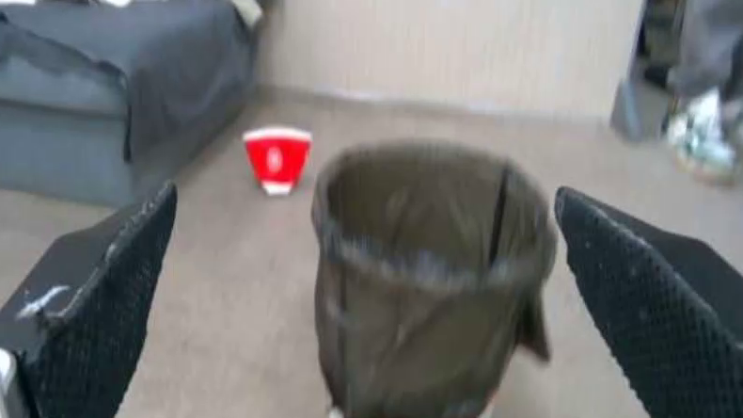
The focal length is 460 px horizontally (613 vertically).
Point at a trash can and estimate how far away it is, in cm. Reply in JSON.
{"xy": [427, 309], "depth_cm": 39.6}
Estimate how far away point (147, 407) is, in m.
0.59
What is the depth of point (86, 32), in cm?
88.0
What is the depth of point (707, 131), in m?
1.19
